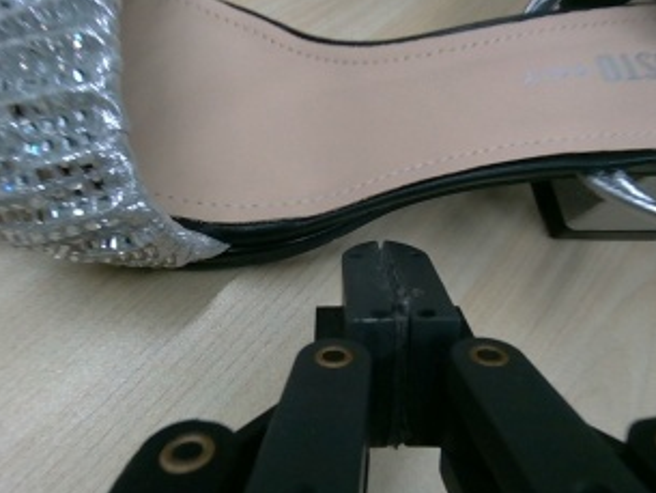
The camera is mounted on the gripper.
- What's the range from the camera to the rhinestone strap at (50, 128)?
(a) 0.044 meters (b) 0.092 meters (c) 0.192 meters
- b
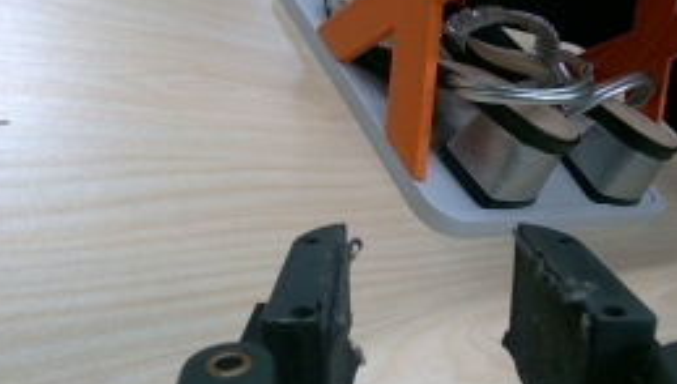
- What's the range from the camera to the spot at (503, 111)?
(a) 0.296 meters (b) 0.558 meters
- a
